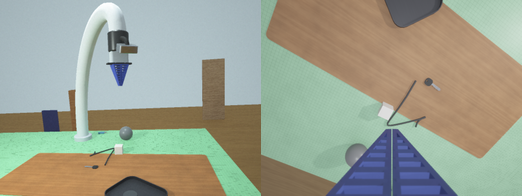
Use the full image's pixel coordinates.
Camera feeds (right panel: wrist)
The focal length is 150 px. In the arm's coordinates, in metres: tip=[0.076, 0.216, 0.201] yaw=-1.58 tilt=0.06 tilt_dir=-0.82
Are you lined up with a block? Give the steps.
Block: pixel (385, 110)
Where the gripper would land: (387, 77)
Error right in the picture ~ -0.007 m
Error up in the picture ~ -0.081 m
Picture right, in the arm's axes = (cos(yaw), sin(yaw)) = (cos(-1.58), sin(-1.58)) = (-0.009, -1.000)
Picture up, in the arm's axes = (-sin(yaw), cos(yaw)) = (1.000, -0.009)
Move = error right * picture right + error up * picture up = -0.007 * (-0.009, -1.000) + (-0.081) * (1.000, -0.009) = (-0.081, 0.008) m
Target = tip + move = (0.076, 0.216) + (-0.081, 0.008) = (-0.005, 0.224) m
Distance to move = sqrt((-0.081)**2 + 0.008**2) = 0.081 m
Lined up (within 0.02 m)? 0.081 >= 0.02, so no
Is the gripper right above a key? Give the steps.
Key: pixel (430, 83)
Where the gripper would land: (387, 77)
Error right in the picture ~ 0.115 m
Error up in the picture ~ -0.015 m
Picture right, in the arm's axes = (cos(yaw), sin(yaw)) = (cos(-1.58), sin(-1.58)) = (-0.009, -1.000)
Picture up, in the arm's axes = (-sin(yaw), cos(yaw)) = (1.000, -0.009)
Move = error right * picture right + error up * picture up = 0.115 * (-0.009, -1.000) + (-0.015) * (1.000, -0.009) = (-0.016, -0.115) m
Target = tip + move = (0.076, 0.216) + (-0.016, -0.115) = (0.060, 0.101) m
Distance to move = sqrt((-0.016)**2 + (-0.115)**2) = 0.116 m
Lined up (within 0.02 m)? 0.116 >= 0.02, so no
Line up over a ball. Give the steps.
Ball: pixel (354, 153)
Where the gripper would land: (387, 77)
Error right in the picture ~ -0.091 m
Error up in the picture ~ -0.193 m
Picture right, in the arm's axes = (cos(yaw), sin(yaw)) = (cos(-1.58), sin(-1.58)) = (-0.009, -1.000)
Picture up, in the arm's axes = (-sin(yaw), cos(yaw)) = (1.000, -0.009)
Move = error right * picture right + error up * picture up = -0.091 * (-0.009, -1.000) + (-0.193) * (1.000, -0.009) = (-0.192, 0.093) m
Target = tip + move = (0.076, 0.216) + (-0.192, 0.093) = (-0.116, 0.309) m
Distance to move = sqrt((-0.192)**2 + 0.093**2) = 0.213 m
Already lined up (within 0.02 m)? 0.213 >= 0.02, so no
